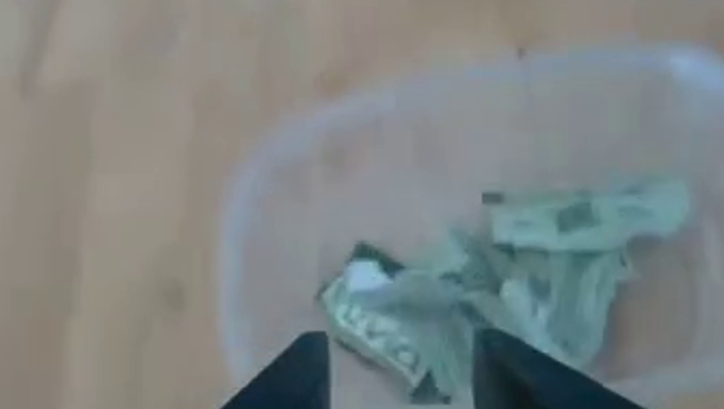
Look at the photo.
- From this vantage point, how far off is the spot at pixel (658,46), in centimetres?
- 24.9 centimetres
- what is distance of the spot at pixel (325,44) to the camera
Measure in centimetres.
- 28.7 centimetres
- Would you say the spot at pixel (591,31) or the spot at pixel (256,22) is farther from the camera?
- The spot at pixel (256,22)
